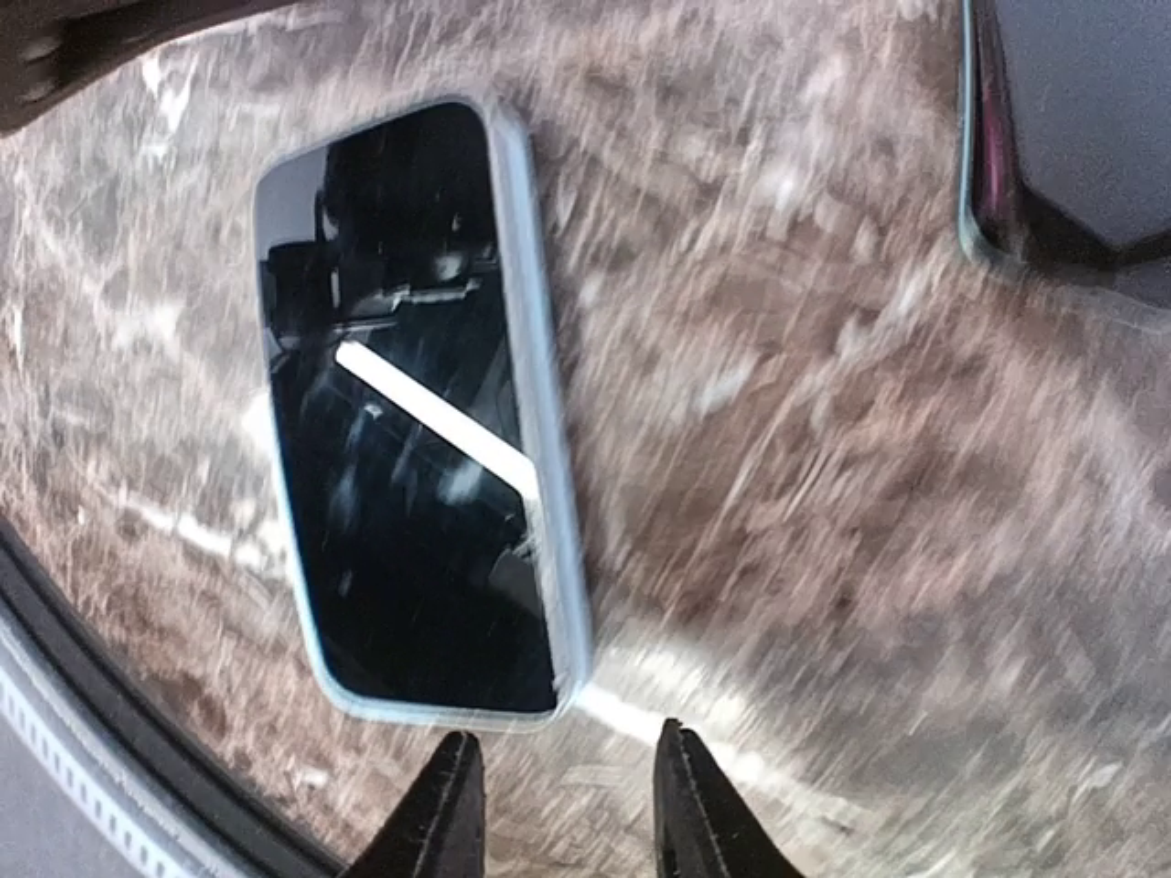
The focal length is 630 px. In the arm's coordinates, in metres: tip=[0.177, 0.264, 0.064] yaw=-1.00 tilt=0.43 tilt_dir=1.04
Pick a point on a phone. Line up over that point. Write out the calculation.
Phone: pixel (425, 467)
Where the gripper would land: (617, 637)
Offset right in the image ≈ -0.040 m
Offset up in the image ≈ 0.043 m
Image right, in the arm's axes = (cos(yaw), sin(yaw)) = (cos(-1.00), sin(-1.00)) = (0.540, -0.841)
Image up, in the arm's axes = (-sin(yaw), cos(yaw)) = (0.841, 0.540)
Move = offset right × image right + offset up × image up = -0.040 × (0.540, -0.841) + 0.043 × (0.841, 0.540) = (0.015, 0.057) m
Goal = tip + move = (0.177, 0.264) + (0.015, 0.057) = (0.192, 0.321) m
Length of the move = √(0.015² + 0.057²) = 0.059 m
Lined up already (within 0.02 m)? 0.059 ≥ 0.02, so no
